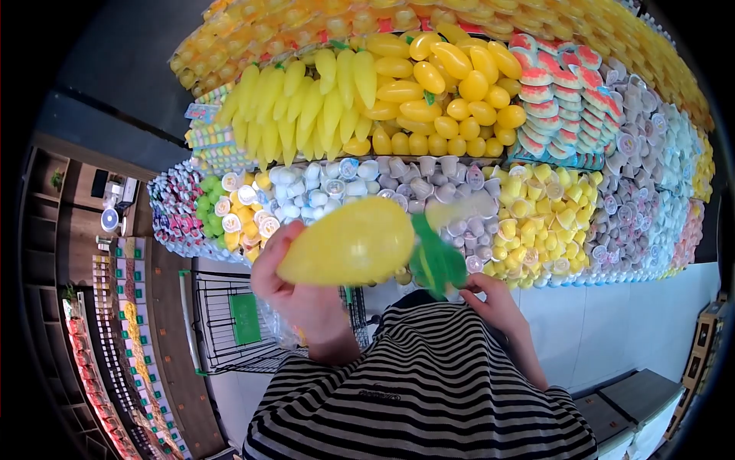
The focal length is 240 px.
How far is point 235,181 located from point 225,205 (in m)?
0.078

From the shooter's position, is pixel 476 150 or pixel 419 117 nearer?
pixel 419 117

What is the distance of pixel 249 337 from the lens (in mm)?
1025

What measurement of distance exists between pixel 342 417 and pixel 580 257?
0.649m

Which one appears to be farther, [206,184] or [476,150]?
[206,184]

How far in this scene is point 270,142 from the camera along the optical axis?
1.529ft

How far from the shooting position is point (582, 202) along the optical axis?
0.407 meters

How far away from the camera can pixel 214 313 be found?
89.9 centimetres

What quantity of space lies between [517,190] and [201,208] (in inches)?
34.55

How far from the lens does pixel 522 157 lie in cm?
41.6

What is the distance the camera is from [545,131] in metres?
0.319

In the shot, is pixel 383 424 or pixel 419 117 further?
pixel 419 117

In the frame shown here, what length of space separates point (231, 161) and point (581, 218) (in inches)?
37.40

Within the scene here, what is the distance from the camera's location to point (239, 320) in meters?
1.001

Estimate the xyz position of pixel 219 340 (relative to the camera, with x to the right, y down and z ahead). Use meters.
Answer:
(-0.757, 0.483, 0.882)

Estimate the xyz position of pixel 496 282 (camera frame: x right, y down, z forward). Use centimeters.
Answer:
(21.2, 7.3, 37.4)

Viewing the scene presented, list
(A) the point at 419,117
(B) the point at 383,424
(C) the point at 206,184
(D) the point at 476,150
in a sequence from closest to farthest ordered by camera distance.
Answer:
(B) the point at 383,424 → (A) the point at 419,117 → (D) the point at 476,150 → (C) the point at 206,184

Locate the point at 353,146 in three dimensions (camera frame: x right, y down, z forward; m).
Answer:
(-0.046, -0.190, 0.451)

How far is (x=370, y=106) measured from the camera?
36.8 centimetres

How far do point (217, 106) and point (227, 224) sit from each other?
34.2 centimetres

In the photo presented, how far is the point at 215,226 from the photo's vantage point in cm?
61.1

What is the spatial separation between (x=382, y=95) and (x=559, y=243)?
518mm

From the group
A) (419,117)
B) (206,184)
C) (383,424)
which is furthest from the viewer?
(206,184)
